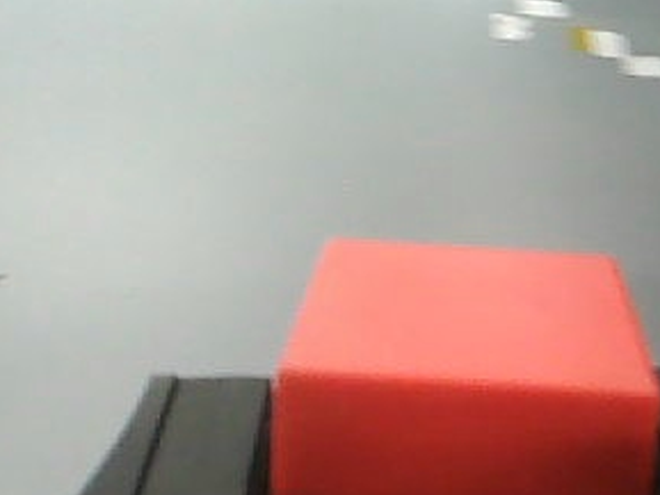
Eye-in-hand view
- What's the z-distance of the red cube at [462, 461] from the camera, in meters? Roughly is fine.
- 0.11 meters
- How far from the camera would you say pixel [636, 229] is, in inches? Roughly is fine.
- 60 inches
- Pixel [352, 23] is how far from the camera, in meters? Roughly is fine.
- 1.80 meters
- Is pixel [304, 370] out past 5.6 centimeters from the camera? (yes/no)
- yes
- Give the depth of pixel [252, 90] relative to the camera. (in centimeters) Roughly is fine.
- 168 centimeters
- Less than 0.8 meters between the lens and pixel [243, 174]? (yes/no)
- no
